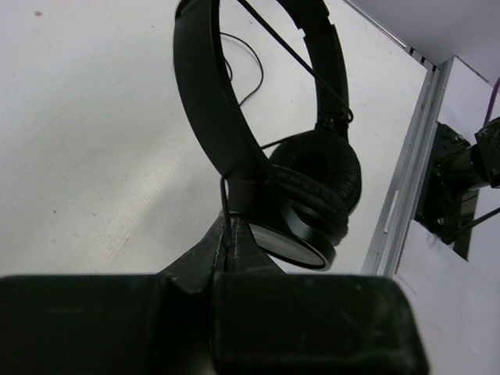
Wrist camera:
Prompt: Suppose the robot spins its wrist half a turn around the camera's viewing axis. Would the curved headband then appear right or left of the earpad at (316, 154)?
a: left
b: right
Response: b

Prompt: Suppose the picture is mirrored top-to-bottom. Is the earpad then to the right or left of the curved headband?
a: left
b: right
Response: b

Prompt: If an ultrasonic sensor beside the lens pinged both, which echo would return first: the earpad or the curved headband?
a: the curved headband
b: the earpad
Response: a

